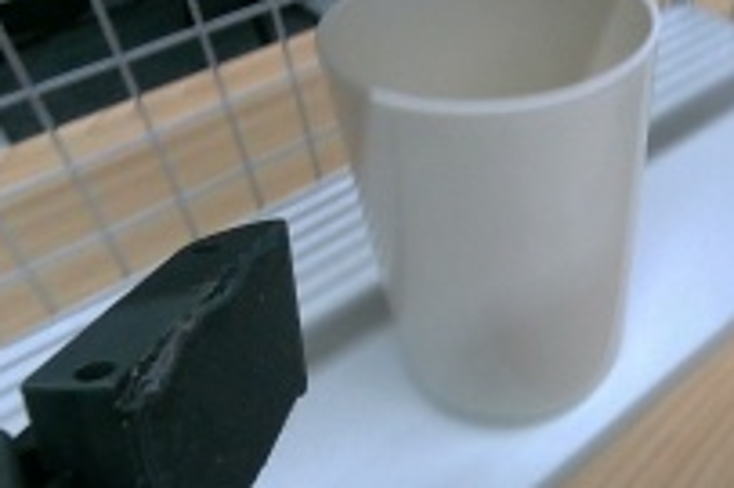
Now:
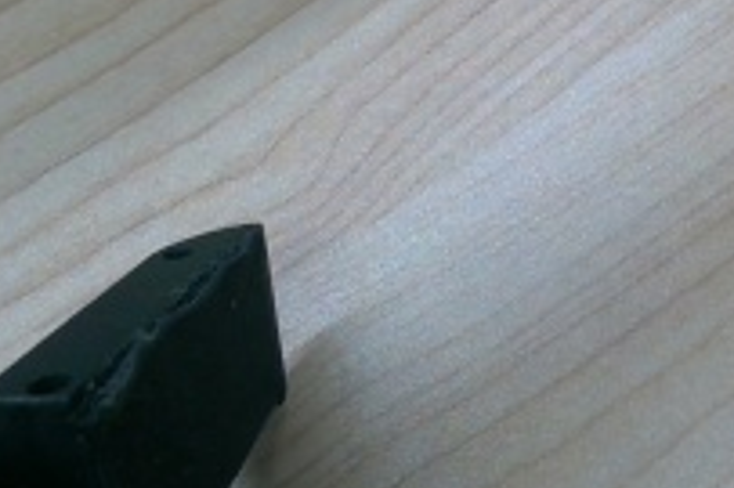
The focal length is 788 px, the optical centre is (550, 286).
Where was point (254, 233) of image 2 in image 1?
on the gripper
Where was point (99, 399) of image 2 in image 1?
on the gripper
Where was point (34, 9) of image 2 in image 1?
out of view
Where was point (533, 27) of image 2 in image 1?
out of view
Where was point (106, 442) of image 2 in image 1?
on the gripper
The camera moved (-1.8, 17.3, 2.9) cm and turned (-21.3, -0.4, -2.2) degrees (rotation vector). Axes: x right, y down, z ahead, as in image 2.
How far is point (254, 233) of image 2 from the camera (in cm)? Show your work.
Match in image 1: it moves with the camera, so can't triangulate
Estimated depth ≈ 8.8 cm
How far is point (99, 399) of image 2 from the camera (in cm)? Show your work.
Match in image 1: it moves with the camera, so can't triangulate
Estimated depth ≈ 6.2 cm
